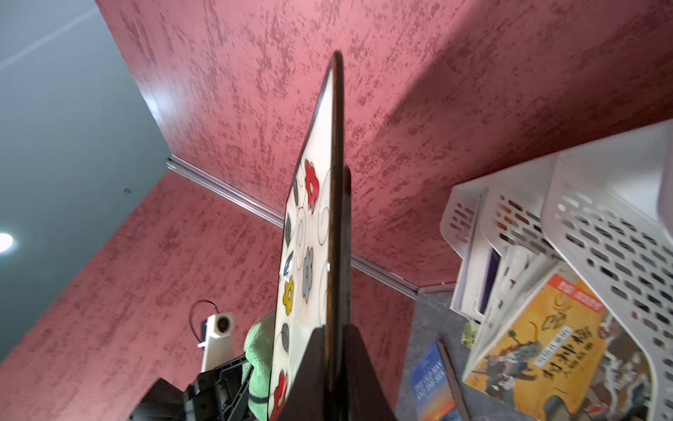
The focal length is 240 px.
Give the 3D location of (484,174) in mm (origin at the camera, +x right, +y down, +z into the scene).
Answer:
(239, -46, 369)

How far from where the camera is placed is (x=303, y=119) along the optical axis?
0.42 metres

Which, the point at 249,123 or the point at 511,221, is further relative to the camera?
the point at 249,123

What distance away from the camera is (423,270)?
2.455 feet

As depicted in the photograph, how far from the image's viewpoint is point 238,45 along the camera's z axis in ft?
1.13

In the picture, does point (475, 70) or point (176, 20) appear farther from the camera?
point (176, 20)

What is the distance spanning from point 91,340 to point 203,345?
0.48 metres

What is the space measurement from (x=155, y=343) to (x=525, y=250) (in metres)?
0.83

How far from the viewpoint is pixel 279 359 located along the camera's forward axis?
7.07 inches

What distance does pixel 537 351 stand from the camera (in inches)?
10.79

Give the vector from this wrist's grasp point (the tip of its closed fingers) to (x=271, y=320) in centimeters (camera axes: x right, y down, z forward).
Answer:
(-8.1, 9.1, 21.7)

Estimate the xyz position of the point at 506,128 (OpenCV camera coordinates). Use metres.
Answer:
(0.222, -0.092, 0.300)

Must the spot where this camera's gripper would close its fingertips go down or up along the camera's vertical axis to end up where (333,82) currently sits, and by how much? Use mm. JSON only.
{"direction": "up", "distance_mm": 98}

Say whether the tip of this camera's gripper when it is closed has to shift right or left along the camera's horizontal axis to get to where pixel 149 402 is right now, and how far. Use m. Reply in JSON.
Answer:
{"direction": "left", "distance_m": 0.247}

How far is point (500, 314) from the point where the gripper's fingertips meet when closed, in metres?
0.28

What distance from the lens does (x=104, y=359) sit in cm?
58.3

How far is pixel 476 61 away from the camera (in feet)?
0.83

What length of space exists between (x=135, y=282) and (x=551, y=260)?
2.929ft

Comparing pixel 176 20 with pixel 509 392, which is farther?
pixel 176 20

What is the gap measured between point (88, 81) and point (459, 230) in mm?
2239

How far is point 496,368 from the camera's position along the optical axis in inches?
10.95

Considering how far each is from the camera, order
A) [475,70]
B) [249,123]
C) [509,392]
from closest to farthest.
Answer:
1. [475,70]
2. [509,392]
3. [249,123]

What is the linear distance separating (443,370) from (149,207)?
92.7 centimetres

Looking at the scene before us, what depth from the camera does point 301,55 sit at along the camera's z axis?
32.1cm

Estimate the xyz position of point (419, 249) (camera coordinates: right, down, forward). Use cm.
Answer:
(24.1, 11.1, 65.4)

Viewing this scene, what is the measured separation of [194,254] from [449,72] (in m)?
0.77

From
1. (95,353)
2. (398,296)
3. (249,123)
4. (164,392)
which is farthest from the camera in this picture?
(398,296)
